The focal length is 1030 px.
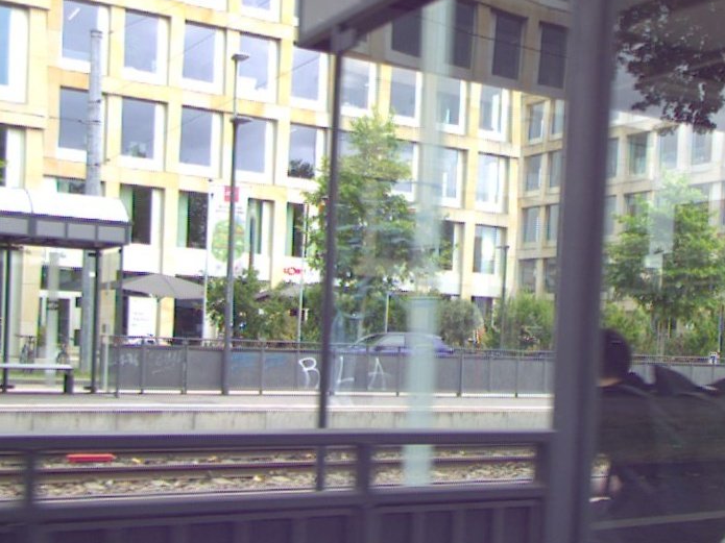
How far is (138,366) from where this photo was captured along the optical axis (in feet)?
56.7

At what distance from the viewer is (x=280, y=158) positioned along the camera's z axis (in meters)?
50.2

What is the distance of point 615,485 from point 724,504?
13.8 inches

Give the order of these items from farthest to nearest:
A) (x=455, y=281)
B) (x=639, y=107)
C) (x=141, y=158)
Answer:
(x=455, y=281)
(x=141, y=158)
(x=639, y=107)

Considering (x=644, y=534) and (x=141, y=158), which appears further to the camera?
(x=141, y=158)

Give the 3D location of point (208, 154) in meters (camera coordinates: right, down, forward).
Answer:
(-7.16, -5.17, 48.73)

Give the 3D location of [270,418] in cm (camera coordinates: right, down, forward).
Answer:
(-123, 190, 1372)

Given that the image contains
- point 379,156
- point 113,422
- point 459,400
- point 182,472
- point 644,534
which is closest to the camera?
point 644,534

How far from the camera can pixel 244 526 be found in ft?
18.5

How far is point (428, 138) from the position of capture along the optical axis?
3212mm

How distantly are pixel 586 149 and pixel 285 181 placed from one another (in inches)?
1895

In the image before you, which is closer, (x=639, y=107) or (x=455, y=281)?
(x=639, y=107)

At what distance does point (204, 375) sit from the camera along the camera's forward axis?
17.8m

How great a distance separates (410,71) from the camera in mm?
3300

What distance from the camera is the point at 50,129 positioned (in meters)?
45.0

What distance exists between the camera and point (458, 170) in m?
55.5

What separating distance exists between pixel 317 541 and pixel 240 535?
0.41 m

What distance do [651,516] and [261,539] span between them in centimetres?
274

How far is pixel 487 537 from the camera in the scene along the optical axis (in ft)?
18.6

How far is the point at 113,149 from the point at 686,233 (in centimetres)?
2471

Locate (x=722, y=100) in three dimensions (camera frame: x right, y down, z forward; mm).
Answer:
(1800, -815, 5176)

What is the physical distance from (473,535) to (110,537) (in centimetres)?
194

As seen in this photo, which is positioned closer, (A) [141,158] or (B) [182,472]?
(B) [182,472]
